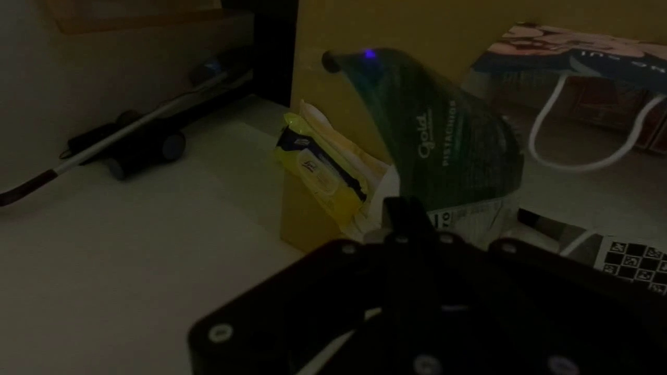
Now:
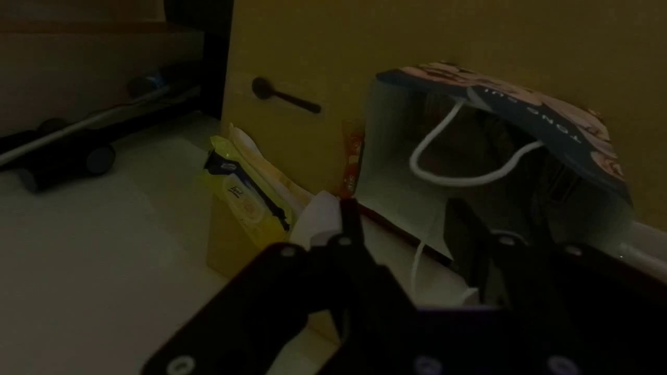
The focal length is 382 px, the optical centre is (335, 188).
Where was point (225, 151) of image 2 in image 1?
[298, 127]
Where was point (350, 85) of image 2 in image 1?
[424, 49]
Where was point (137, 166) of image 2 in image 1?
[205, 151]
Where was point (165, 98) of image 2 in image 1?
[223, 84]
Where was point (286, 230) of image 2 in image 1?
[363, 200]
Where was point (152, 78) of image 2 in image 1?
[211, 65]
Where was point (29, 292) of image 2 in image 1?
[132, 268]
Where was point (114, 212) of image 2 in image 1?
[192, 194]
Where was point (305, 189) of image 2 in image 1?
[378, 159]
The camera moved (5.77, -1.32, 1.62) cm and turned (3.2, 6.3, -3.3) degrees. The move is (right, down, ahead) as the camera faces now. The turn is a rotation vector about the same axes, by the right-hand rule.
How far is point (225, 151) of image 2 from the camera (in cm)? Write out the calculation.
Same point in image 1: (298, 127)
Lens distortion: small
Corrected for the turn = (298, 127) rotated by (-3.2, -6.3, 3.3) degrees = (258, 145)
Parallax in x = 258 − 225 = 33 px
Pixels from centre = 258 − 335 = -77 px
Depth = (focal length × move right − pixels from centre × move ahead) ÷ parallax = (382 × 5.77 − (-77) × 1.62) ÷ 33 = (2204.14 − (-124.74)) ÷ 33 = 2328.88 ÷ 33 = 70.6 cm
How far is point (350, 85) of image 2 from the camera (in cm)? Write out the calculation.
Same point in image 1: (424, 49)
Lens distortion: small
Corrected for the turn = (424, 49) rotated by (-3.2, -6.3, 3.3) degrees = (386, 79)
Parallax in x = 386 − 350 = 36 px
Pixels from centre = 386 − 335 = 51 px
Depth = (focal length × move right − pixels from centre × move ahead) ÷ parallax = (382 × 5.77 − 51 × 1.62) ÷ 36 = (2204.14 − 82.62) ÷ 36 = 2121.52 ÷ 36 = 58.9 cm
